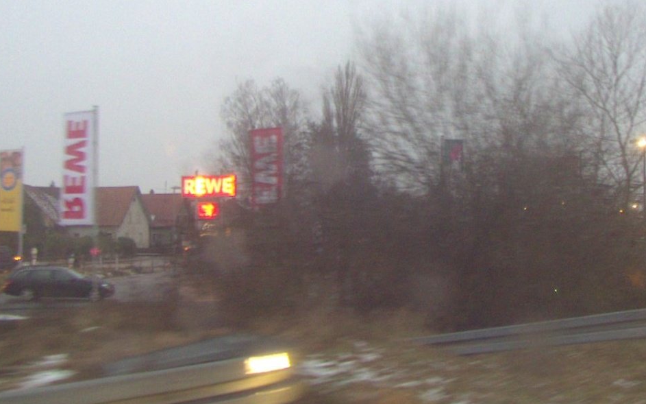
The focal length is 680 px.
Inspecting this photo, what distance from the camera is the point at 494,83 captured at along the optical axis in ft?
38.7

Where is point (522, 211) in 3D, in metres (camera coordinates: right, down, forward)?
(3.49, 0.16, 11.78)

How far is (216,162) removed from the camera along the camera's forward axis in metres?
14.7

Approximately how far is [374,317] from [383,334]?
2.45m

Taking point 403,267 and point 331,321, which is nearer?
point 331,321

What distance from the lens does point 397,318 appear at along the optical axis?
11219mm

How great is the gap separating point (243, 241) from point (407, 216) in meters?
3.50

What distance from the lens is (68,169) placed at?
993 inches

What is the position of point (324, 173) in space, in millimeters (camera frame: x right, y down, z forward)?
(46, -564, 14348)

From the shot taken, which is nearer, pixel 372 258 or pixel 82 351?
pixel 82 351

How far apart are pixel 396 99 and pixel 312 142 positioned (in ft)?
9.52

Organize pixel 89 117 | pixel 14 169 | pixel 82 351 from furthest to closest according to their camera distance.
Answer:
pixel 14 169 > pixel 89 117 > pixel 82 351

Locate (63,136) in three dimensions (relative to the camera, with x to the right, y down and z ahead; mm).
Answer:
(-9565, -2293, 25537)

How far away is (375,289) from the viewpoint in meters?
11.7

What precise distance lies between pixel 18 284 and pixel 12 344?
2020 cm

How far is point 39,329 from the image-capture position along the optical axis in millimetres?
12018

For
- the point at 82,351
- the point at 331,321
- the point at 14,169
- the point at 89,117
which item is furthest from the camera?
the point at 14,169

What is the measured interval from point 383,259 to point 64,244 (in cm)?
6464

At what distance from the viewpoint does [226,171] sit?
14.0 meters

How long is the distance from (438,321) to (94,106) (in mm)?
17939

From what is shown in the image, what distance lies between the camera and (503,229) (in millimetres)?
11371

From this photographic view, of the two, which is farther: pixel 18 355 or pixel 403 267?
pixel 403 267

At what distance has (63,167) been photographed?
25.3 metres
